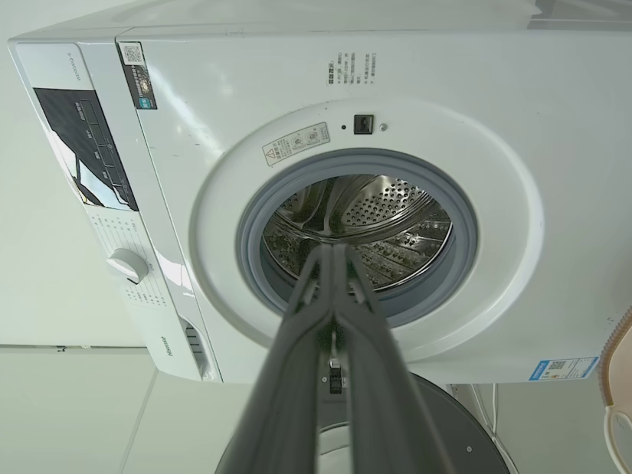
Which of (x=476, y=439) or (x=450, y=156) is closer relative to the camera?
(x=450, y=156)

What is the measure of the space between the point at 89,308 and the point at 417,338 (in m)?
1.233

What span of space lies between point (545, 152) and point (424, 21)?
7.87 inches

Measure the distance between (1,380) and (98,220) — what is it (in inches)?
54.65

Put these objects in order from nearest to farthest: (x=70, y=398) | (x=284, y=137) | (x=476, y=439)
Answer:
1. (x=284, y=137)
2. (x=476, y=439)
3. (x=70, y=398)

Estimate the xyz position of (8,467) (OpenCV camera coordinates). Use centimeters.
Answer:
(-98.1, 73.6, 118.3)

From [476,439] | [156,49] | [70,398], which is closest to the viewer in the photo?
[156,49]

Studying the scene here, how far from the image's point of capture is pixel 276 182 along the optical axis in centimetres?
47.3

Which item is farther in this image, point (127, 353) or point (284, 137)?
point (127, 353)

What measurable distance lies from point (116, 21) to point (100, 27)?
0.032 meters

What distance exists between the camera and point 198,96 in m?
0.391

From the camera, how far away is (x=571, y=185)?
443 mm

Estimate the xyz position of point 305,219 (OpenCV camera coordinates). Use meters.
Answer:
(-0.030, -0.045, 0.949)

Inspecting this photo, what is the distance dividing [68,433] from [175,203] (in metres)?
1.239

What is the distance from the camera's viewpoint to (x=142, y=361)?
4.759 feet

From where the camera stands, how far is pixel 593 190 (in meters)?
0.447

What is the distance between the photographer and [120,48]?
367 mm

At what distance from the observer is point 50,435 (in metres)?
1.259

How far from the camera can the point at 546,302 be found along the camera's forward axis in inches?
22.42

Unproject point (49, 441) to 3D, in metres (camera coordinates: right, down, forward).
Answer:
(-0.886, 0.679, 1.245)

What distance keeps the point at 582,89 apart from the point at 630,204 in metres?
0.187

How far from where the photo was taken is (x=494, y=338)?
623 mm

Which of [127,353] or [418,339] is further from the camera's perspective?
[127,353]
